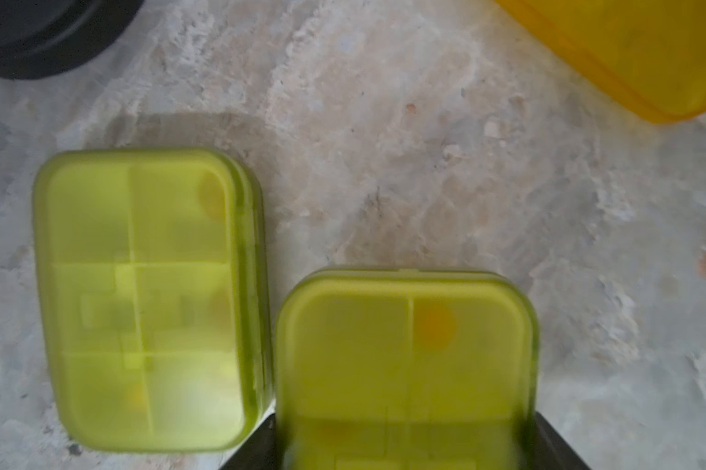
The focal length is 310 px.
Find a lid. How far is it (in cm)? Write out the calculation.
Location: (149, 228)
Edge pixels: (145, 150), (157, 450)
Size in the image = sqrt((157 - 145)**2 + (450 - 150)**2) = 300 px
True size ~ 9.7 cm
Depth = focal length * true size / size in the image = 310 * 9.7 / 300 = 10.0 cm
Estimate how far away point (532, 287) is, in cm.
12.1
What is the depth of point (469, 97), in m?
0.115
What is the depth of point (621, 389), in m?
0.123
